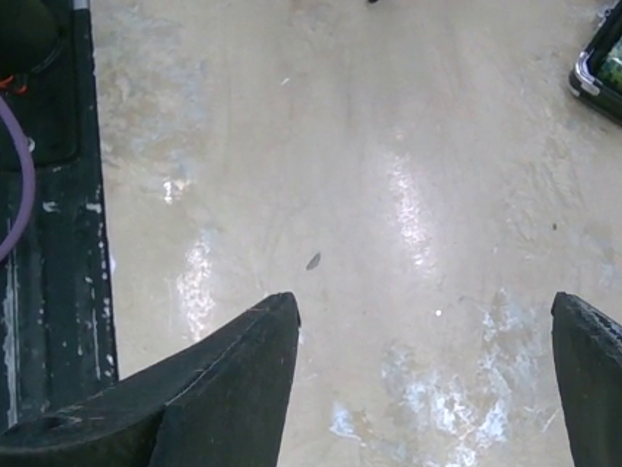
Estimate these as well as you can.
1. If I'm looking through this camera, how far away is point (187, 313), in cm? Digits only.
46
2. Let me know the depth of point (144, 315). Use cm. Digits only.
46
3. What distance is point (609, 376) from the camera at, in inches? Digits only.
4
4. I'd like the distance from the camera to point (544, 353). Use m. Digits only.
0.42
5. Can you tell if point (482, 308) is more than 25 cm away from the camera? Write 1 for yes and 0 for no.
1
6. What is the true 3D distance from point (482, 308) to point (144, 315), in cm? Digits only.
23
